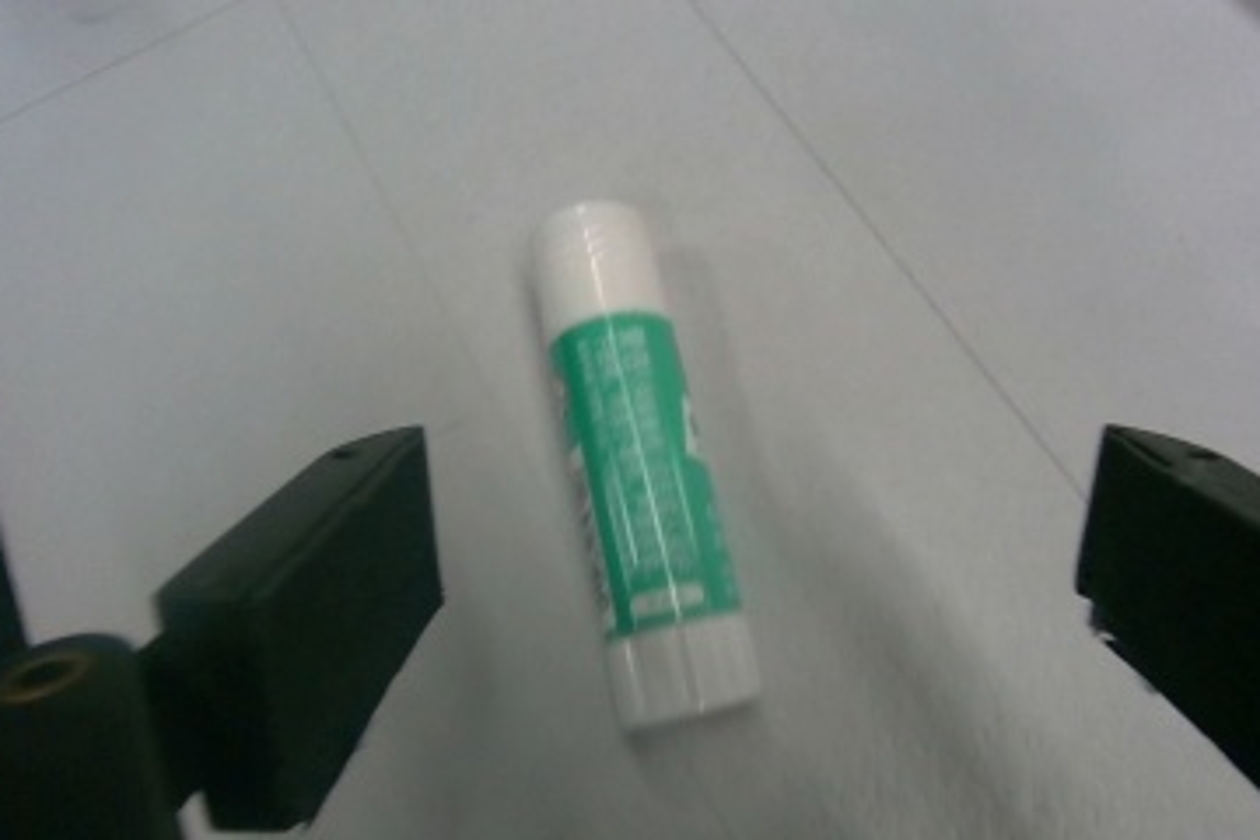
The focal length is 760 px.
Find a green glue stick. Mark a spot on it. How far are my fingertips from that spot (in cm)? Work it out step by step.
Where the fingertips would meet: at (747, 477), depth ≈ 11.2 cm
Green glue stick: at (680, 659), depth ≈ 14.2 cm
Ahead = object depth − fingertip depth = 14.2 − 11.2 = 3.0 cm
Right of the fingertips ≈ -1.0 cm
Down from the fingertips ≈ 3.6 cm
Distance = √(ahead² + right² + down²) = √(3.0² + (-1.0)² + 3.6²) = 4.8 cm
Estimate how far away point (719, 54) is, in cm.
18.6
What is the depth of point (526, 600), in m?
0.151
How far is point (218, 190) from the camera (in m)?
0.187
